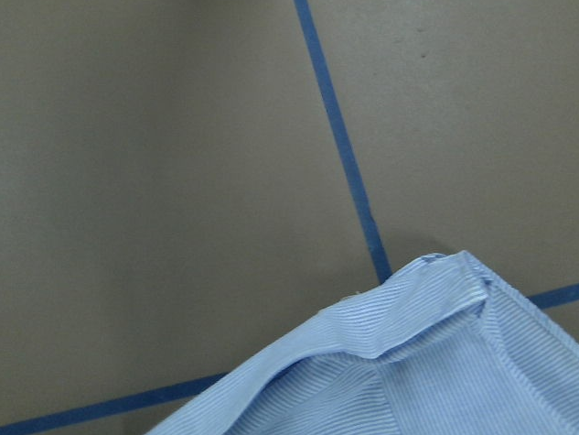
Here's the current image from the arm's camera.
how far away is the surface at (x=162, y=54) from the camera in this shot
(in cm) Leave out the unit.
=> 33.8
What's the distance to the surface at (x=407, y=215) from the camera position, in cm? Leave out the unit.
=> 28.6
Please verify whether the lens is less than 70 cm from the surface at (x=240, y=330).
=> yes
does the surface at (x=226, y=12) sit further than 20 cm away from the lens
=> yes
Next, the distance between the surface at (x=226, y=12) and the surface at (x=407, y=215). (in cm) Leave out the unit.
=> 21.4
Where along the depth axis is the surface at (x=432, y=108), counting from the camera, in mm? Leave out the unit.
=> 298
